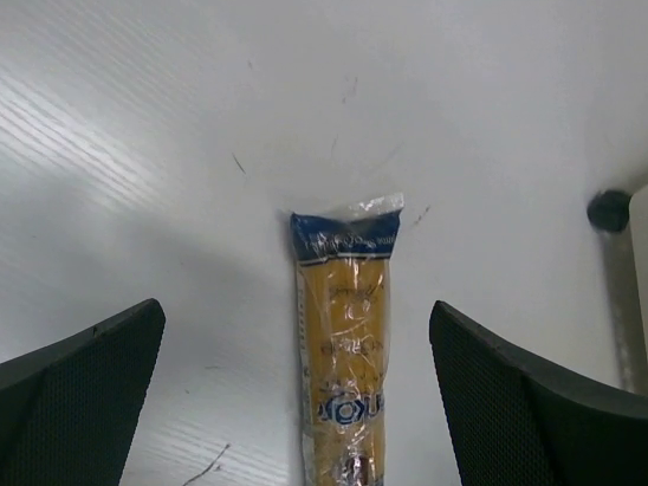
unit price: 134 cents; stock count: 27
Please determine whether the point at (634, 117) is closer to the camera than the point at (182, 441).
No
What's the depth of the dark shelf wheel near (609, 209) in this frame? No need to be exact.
44 centimetres
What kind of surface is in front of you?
A scuffed white surface
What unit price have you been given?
The unit price is 134 cents.
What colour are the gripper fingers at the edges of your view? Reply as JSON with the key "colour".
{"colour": "black"}
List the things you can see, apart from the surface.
Long clear-wrapped packet, gripper fingers, dark round object, pale object at the edge
